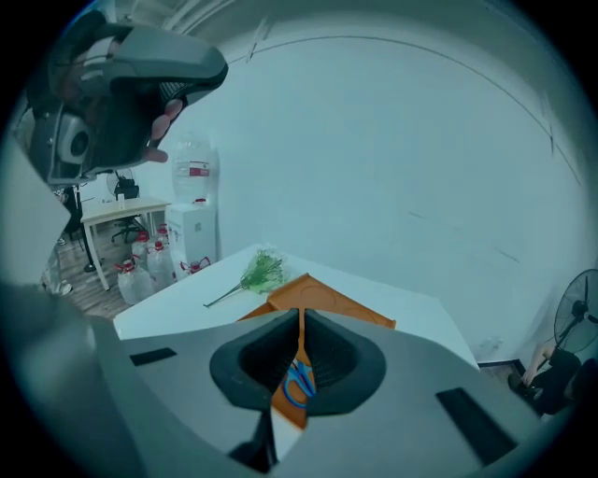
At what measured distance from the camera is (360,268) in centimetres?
72.2

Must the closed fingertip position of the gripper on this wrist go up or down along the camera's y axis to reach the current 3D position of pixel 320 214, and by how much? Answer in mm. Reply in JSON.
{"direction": "up", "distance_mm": 185}

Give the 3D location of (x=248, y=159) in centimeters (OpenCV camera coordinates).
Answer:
(-33.1, -50.2, 78.1)

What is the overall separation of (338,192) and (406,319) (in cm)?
61.7

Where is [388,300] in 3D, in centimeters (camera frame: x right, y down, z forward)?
(33.0, 23.1, 46.2)

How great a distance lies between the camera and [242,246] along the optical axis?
0.949 meters

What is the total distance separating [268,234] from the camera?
2.823ft

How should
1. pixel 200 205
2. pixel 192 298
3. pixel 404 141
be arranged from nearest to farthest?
pixel 192 298 → pixel 404 141 → pixel 200 205

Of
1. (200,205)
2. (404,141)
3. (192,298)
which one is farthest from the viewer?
(200,205)

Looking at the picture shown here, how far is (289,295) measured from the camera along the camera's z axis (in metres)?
0.292

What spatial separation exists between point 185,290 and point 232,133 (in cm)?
99.7

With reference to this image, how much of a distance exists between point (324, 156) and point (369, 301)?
679mm

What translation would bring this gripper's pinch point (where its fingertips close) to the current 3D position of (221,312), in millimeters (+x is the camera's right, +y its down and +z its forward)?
(-171, 111, 166)

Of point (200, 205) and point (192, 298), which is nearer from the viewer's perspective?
point (192, 298)

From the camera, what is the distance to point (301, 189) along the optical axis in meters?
0.725

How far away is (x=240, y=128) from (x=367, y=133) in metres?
0.774

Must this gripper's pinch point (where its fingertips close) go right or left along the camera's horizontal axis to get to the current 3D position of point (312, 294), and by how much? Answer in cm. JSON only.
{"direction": "right", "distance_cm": 3.3}

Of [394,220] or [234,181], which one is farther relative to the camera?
[234,181]

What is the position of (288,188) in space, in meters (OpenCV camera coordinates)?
(-0.071, -0.283, 0.747)

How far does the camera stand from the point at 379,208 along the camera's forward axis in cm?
62.1

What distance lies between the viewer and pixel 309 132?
0.632 metres

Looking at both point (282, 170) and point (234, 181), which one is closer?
point (282, 170)

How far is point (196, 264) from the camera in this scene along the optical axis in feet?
2.684

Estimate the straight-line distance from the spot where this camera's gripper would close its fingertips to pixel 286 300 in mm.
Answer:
188

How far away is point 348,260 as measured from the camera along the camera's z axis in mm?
736

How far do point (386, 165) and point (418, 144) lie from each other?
0.203m

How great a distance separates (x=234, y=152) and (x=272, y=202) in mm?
456
